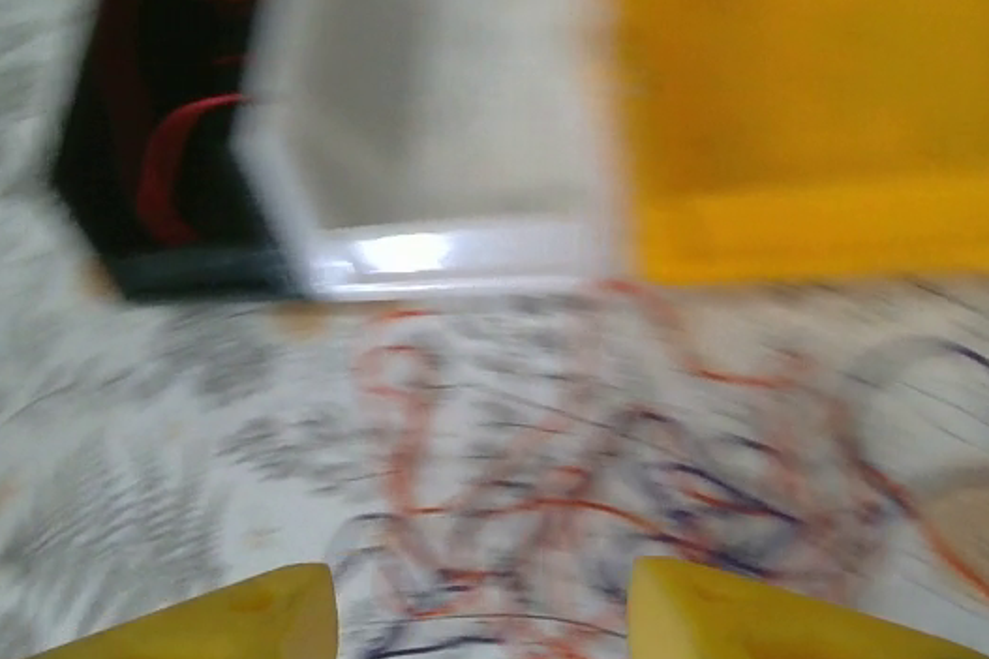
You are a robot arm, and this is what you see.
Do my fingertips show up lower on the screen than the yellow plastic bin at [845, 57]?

Yes.

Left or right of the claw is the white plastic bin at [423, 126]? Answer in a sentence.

For alignment with the white plastic bin at [423, 126], the direction of travel is left.

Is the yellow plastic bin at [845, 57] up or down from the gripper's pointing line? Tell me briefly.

It's up.

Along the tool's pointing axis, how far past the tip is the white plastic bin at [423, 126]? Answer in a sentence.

Along the gripper's pointing direction, the white plastic bin at [423, 126] lies ahead of the fingertips by 24.6 centimeters.

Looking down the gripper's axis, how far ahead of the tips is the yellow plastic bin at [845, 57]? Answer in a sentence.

The axial distance from the jaws to the yellow plastic bin at [845, 57] is 17.8 centimeters.

